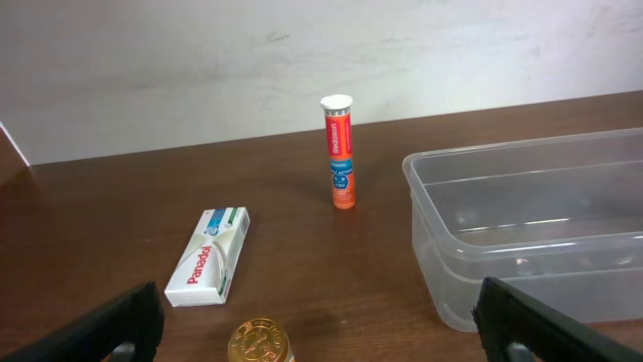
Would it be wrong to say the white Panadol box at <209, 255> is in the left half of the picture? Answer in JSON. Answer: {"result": "no"}
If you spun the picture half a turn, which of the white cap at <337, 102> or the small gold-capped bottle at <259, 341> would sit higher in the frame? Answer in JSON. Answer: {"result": "the small gold-capped bottle"}
